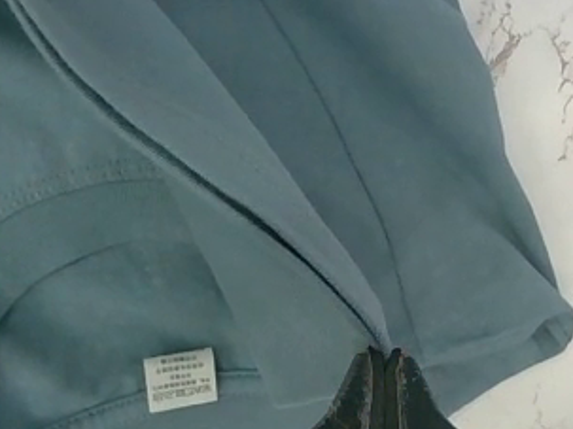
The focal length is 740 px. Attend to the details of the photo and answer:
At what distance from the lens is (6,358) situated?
26.1 centimetres

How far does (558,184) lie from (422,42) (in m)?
0.09

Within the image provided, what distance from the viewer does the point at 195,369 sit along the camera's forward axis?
10.78 inches

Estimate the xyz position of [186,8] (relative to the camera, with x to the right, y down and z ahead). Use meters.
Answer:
(-0.033, -0.070, 0.267)

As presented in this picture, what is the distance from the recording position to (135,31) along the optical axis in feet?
0.82

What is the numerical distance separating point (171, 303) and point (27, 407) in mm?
60

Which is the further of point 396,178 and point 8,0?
point 396,178

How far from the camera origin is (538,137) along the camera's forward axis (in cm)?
30.7

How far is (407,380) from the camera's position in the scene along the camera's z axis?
0.403ft

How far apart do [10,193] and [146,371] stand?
0.248 feet

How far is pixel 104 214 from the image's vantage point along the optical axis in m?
0.26

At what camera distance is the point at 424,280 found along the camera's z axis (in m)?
0.28

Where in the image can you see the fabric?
(358, 288)

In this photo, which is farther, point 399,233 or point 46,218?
point 399,233

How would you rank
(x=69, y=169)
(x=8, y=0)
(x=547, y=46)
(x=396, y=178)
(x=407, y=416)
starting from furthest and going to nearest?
(x=547, y=46)
(x=396, y=178)
(x=69, y=169)
(x=8, y=0)
(x=407, y=416)

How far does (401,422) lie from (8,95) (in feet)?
0.62

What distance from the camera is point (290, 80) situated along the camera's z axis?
274 millimetres

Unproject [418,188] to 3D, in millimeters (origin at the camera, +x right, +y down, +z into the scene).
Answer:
(51, -10, 283)
